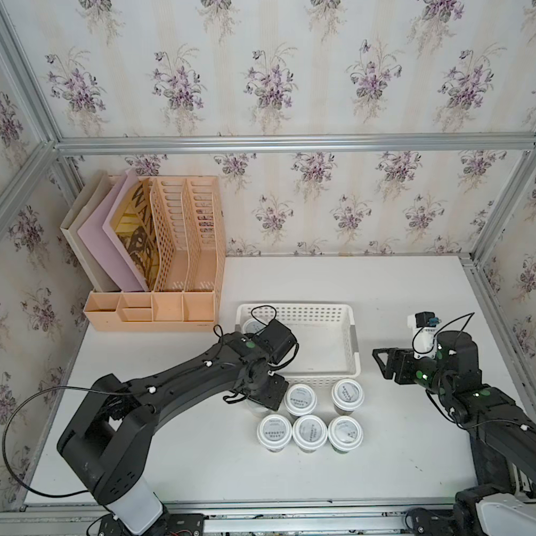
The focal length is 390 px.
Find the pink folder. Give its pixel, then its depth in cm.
(112, 256), 93.5 cm
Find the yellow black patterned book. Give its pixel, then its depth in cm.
(144, 253), 103.6 cm
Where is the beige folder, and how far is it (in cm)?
(96, 273), 96.3 cm
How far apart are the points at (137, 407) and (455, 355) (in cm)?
50.2
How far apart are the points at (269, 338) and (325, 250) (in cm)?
63.0
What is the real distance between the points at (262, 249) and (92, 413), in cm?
85.8
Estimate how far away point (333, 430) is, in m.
0.804
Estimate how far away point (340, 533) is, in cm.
76.0
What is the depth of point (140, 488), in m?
0.552
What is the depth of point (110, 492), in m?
0.445
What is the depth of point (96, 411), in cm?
46.1
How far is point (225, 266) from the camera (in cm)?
121.4
